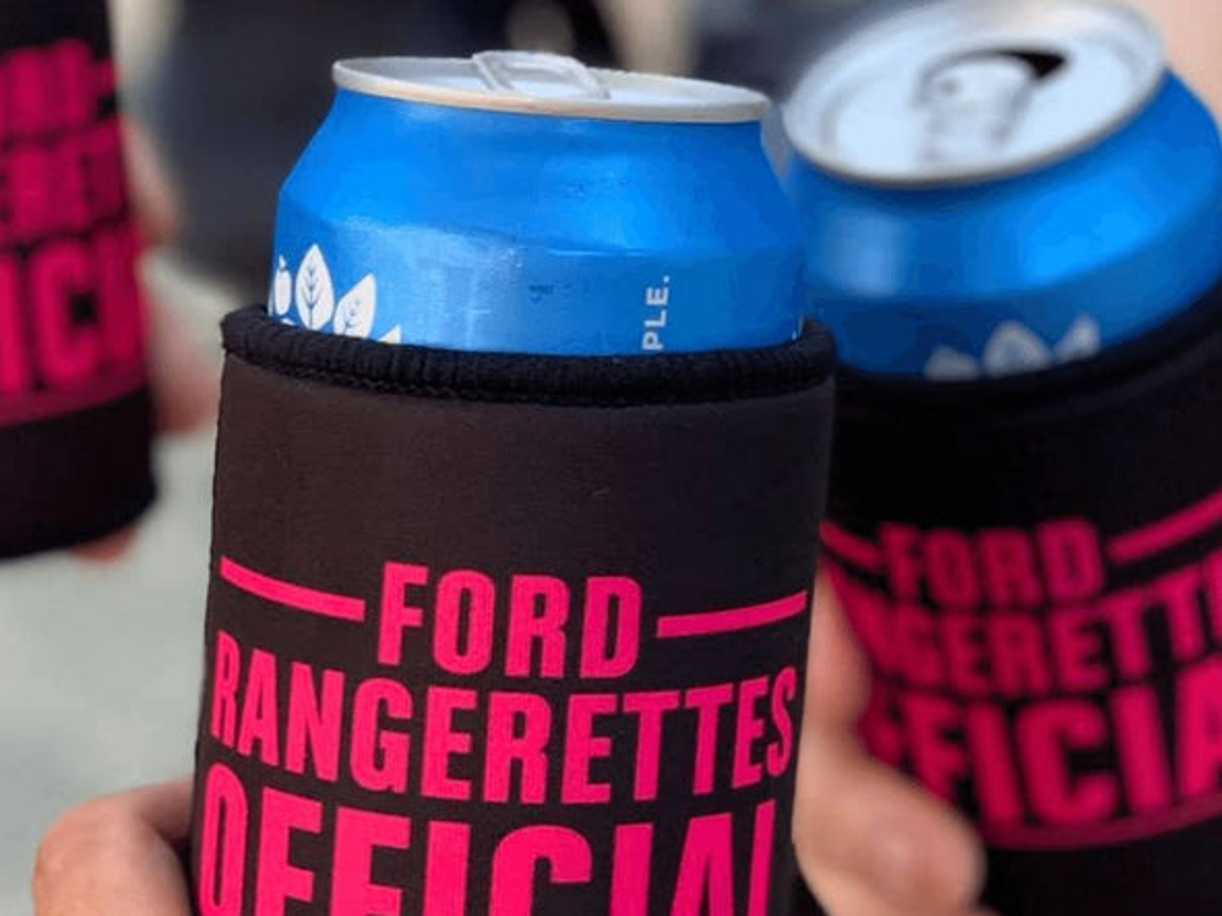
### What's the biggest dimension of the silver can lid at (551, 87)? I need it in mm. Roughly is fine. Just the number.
54

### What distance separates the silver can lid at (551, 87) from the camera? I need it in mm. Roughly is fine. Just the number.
430

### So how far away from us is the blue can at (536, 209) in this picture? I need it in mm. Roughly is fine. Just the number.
416

